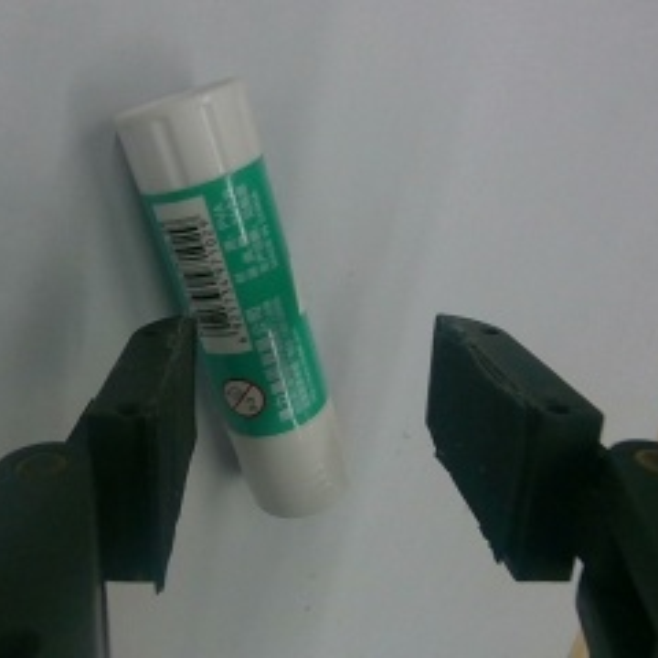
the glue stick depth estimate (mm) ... 102
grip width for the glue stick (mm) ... 21
